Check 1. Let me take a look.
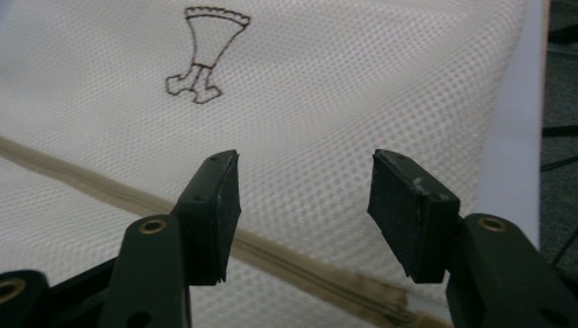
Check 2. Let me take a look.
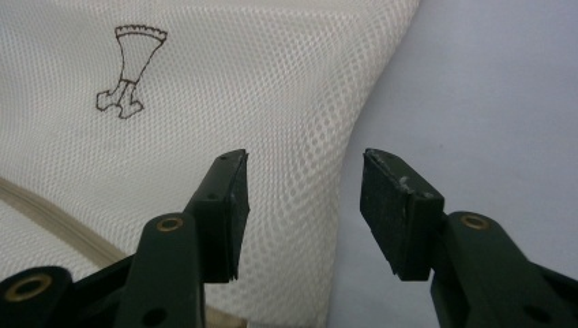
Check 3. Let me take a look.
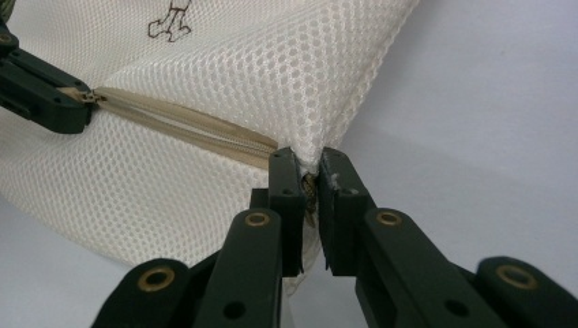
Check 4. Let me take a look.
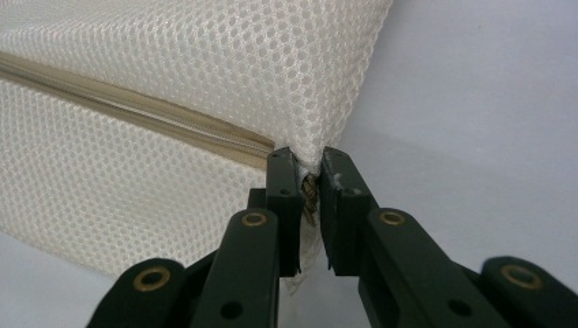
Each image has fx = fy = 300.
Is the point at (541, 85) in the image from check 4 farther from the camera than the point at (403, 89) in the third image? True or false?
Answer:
False.
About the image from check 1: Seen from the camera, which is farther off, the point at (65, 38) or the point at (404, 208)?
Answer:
point at (65, 38)
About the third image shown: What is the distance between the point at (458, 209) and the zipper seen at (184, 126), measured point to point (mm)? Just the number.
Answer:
130
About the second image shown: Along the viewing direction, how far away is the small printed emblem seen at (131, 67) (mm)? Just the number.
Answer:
224
